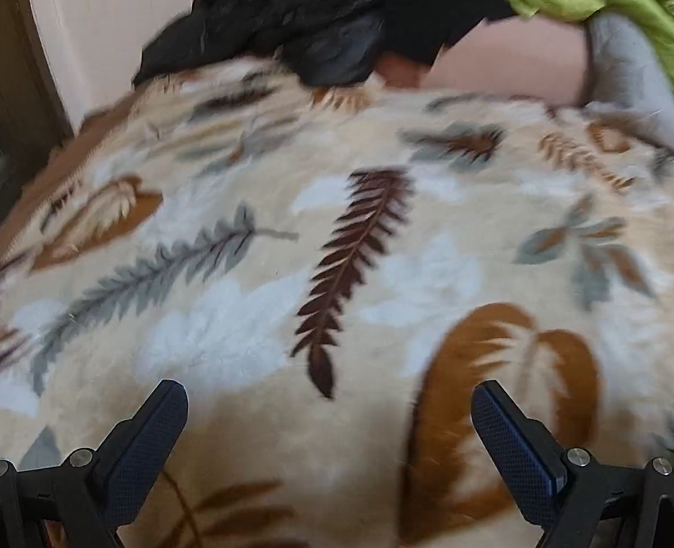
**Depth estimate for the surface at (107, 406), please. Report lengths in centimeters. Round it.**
Around 17cm.

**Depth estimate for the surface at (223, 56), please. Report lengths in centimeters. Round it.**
Around 51cm.

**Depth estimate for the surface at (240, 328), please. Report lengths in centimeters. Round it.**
Around 21cm.

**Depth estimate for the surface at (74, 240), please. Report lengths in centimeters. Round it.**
Around 27cm.

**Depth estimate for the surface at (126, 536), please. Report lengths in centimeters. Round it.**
Around 11cm.

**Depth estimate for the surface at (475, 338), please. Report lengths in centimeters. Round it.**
Around 20cm.

